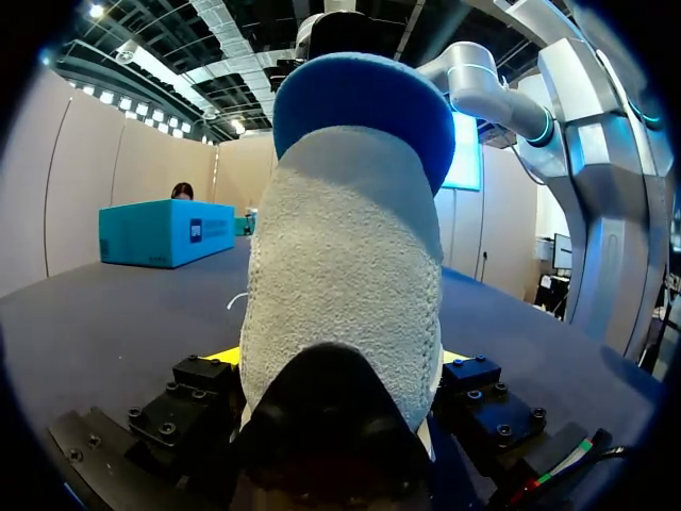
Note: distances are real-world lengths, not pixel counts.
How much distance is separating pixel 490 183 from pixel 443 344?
2568mm

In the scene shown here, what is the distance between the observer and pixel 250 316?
0.235 ft

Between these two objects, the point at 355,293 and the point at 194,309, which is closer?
the point at 355,293

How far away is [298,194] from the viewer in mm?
73

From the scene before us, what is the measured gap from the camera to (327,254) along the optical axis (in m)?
0.068

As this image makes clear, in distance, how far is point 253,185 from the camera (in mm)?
2415

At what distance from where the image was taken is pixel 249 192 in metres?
2.433

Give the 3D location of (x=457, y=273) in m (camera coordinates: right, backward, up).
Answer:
(0.286, -0.490, -0.030)

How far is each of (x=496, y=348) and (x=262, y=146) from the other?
280.8 centimetres

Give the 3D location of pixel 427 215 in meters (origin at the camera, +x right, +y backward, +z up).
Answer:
(0.032, -0.076, 0.016)

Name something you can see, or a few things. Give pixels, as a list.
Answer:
- blue underside [362, 96]

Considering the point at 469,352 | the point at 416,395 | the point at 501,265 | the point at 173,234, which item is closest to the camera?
the point at 416,395

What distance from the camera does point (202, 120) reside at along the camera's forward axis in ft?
13.909

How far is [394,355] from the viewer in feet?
0.209

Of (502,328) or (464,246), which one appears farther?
(464,246)

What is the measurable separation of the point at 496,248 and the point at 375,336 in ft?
8.756

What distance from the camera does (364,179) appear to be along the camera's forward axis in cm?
7.2

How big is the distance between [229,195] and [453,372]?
290.8cm
